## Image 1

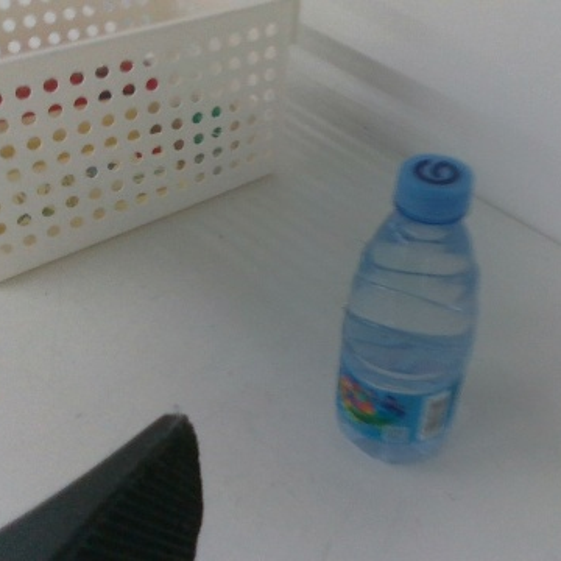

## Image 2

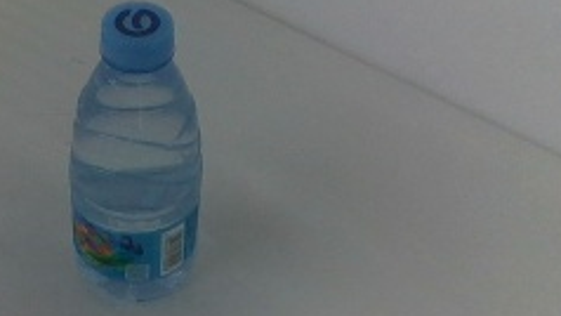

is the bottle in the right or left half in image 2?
left

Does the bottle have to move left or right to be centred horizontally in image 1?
left

